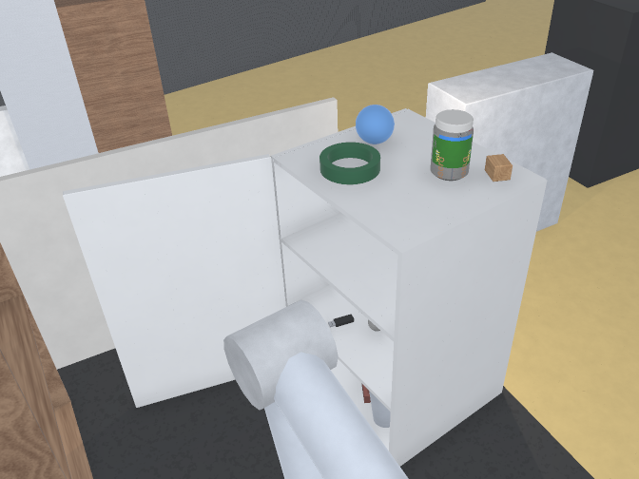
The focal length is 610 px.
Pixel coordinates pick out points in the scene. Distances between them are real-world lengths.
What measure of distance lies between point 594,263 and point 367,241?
193.6 cm

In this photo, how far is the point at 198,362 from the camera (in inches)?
51.75

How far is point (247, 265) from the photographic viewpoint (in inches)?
47.59

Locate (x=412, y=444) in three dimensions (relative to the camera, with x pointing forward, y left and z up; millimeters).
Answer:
(1171, -180, -396)

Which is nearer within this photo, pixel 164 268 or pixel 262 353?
pixel 262 353

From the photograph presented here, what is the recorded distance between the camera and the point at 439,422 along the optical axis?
119.9cm

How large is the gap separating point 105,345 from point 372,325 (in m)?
0.889

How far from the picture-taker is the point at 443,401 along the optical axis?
1.163 metres

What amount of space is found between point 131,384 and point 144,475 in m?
0.185

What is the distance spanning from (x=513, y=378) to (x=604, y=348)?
410 mm

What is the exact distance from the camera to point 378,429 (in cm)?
124.8

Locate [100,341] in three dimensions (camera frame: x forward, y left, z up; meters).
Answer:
(1.726, 0.602, -0.282)

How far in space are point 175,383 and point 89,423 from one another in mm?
189

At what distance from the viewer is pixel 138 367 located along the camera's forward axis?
1.269 metres

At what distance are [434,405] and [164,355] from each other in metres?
0.555

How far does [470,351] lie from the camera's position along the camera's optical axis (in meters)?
1.127

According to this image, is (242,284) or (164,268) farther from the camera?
(242,284)

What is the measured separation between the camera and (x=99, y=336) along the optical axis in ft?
5.629

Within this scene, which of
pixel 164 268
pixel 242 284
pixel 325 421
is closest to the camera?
pixel 325 421

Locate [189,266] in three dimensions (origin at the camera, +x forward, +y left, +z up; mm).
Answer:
(1167, 243, -51)

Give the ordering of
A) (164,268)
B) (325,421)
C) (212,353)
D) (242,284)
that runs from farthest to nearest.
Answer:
1. (212,353)
2. (242,284)
3. (164,268)
4. (325,421)

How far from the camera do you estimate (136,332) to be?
1216mm
